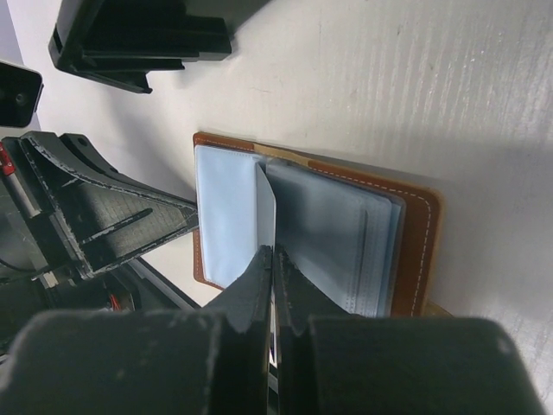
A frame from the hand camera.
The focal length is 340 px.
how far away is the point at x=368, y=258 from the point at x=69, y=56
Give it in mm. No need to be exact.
~137 mm.

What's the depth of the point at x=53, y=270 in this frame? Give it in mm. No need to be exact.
~206 mm.

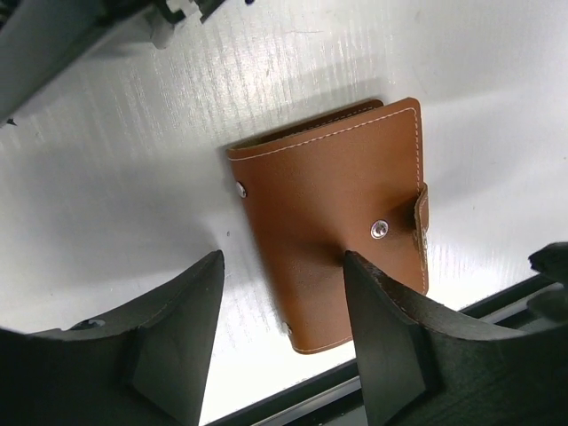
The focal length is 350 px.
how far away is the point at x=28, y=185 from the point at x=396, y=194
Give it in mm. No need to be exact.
~136 mm.

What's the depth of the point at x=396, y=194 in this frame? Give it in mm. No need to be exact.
~152 mm.

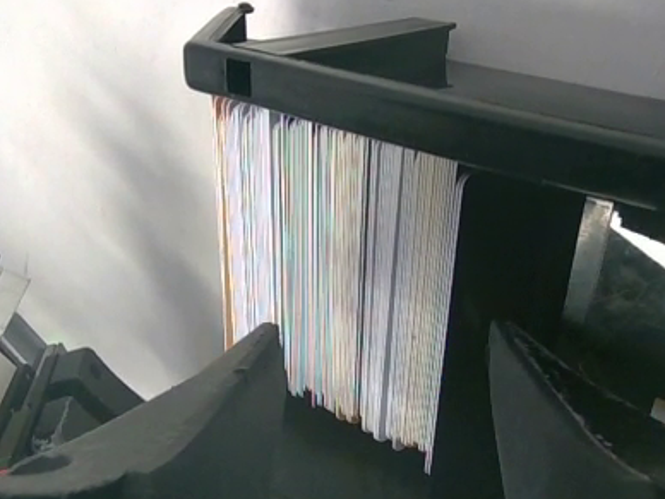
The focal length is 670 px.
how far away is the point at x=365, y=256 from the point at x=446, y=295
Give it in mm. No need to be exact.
~21 mm.

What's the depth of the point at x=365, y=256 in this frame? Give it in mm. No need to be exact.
~156 mm.

